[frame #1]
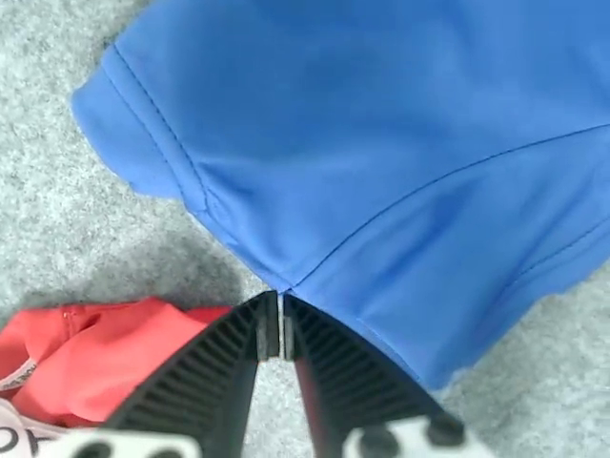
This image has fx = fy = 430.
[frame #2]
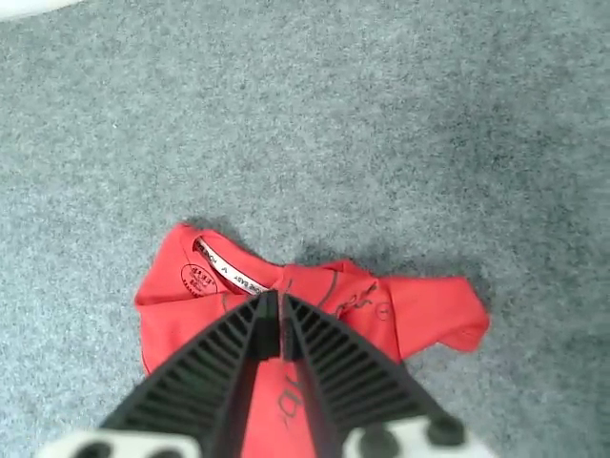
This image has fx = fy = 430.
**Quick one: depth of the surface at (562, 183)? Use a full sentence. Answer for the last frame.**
The camera sees the surface at (562, 183) at a depth of 28 centimeters.

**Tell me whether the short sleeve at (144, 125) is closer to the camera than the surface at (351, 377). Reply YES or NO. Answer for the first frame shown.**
NO

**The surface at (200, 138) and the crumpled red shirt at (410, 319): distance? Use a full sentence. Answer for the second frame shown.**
Going straight from the surface at (200, 138) to the crumpled red shirt at (410, 319) covers 21 centimeters.

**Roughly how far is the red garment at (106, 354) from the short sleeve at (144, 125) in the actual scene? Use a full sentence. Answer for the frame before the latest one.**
A string stretched from the red garment at (106, 354) to the short sleeve at (144, 125) would measure 9 centimeters.

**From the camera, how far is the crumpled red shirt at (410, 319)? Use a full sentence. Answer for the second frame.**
The camera is separated from the crumpled red shirt at (410, 319) by 26 centimeters.

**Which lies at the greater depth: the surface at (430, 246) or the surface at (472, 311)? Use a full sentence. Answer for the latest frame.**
As for the surface at (430, 246) and the surface at (472, 311), the farther away is the surface at (430, 246).

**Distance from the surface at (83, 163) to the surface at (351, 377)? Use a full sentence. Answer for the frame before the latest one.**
The actual distance between the surface at (351, 377) and the surface at (83, 163) is close to 15 centimeters.

